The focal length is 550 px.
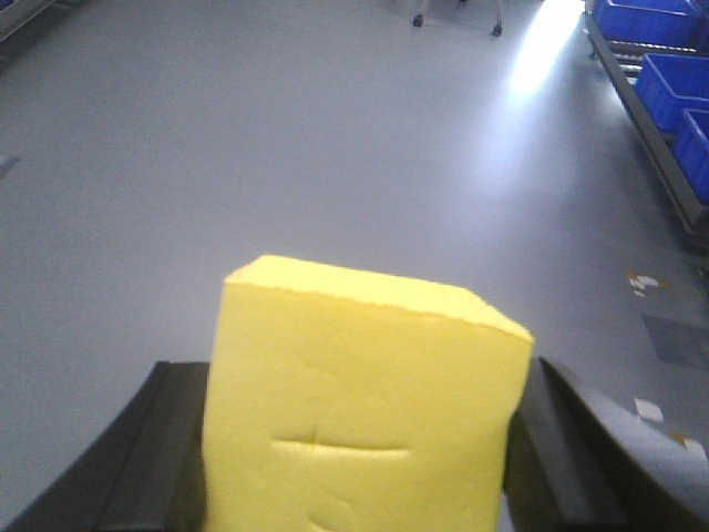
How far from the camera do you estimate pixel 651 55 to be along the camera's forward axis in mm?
2378

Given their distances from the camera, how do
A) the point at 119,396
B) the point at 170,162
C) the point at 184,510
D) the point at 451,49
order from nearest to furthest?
the point at 184,510 < the point at 119,396 < the point at 170,162 < the point at 451,49

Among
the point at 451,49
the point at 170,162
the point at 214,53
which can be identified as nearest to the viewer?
the point at 170,162

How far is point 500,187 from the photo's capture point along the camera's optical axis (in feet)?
6.79

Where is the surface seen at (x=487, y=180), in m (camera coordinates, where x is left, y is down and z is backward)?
(-0.514, -0.261, -2.102)

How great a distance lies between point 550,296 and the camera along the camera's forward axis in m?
1.67

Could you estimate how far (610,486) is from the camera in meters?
0.09

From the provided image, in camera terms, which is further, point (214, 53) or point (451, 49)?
point (451, 49)

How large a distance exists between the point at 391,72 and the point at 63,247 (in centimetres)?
176.5

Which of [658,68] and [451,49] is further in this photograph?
[451,49]

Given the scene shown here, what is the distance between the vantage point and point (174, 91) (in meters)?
2.15

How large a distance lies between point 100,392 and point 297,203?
0.83m

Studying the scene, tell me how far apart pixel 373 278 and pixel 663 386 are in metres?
1.64

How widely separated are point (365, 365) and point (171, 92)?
225.1cm

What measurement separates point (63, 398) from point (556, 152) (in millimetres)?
2039

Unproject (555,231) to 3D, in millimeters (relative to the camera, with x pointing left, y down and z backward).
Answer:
(-707, -60, -1928)

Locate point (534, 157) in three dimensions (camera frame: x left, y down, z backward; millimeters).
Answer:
(-753, -376, -2294)

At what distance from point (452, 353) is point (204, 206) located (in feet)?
5.43

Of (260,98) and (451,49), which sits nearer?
(260,98)

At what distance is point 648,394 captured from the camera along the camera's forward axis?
4.754 ft

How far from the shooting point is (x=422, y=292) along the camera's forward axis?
0.10 m

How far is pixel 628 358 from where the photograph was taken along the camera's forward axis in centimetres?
153.2

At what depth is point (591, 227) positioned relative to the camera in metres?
1.98
